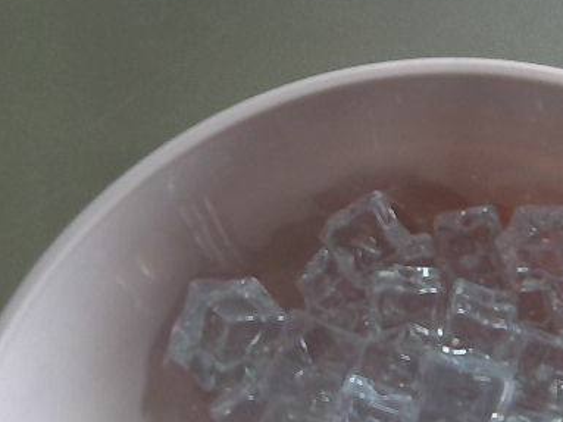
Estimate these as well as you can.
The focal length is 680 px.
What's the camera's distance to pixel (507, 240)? ~185 mm
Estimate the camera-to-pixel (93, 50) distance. ~250 mm
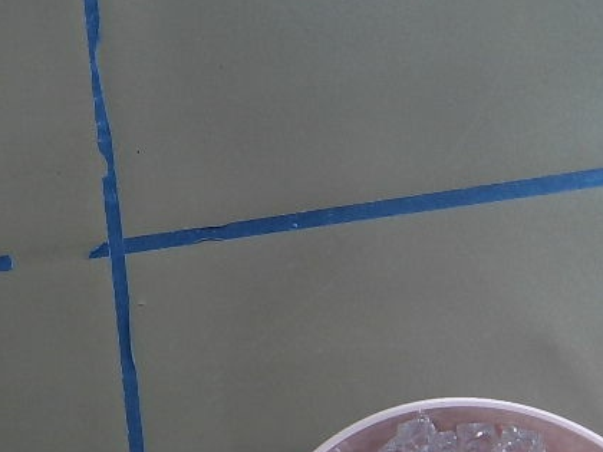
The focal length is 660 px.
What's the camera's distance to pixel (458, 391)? ~384 mm
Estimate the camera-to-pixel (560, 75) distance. ~390 mm
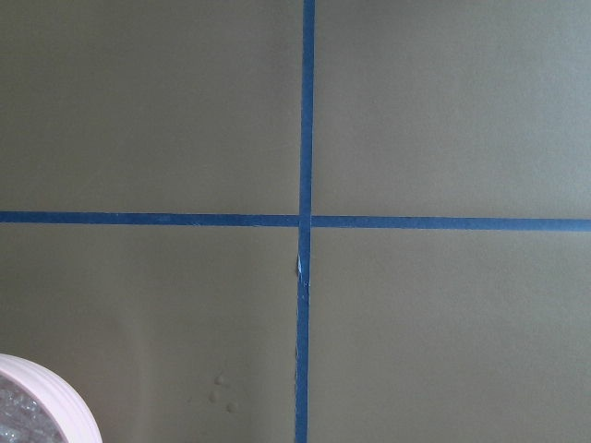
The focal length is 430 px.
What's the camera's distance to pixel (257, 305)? ~361 mm
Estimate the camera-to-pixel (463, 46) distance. ~376 mm
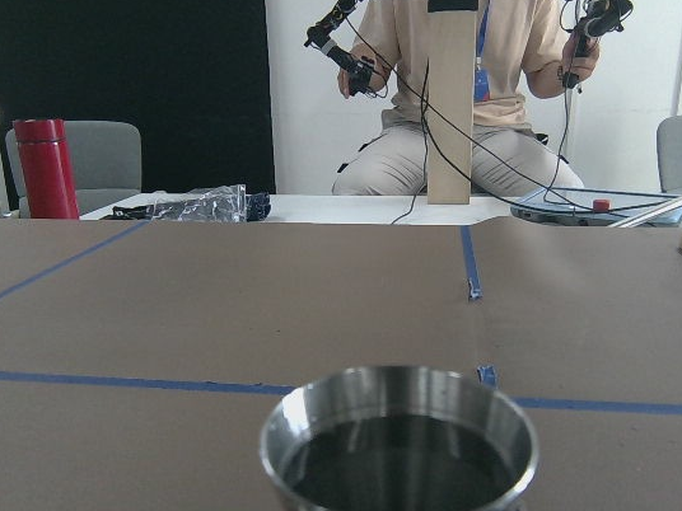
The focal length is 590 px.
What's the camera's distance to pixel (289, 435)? ~114 mm
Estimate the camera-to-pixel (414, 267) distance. ~557 mm
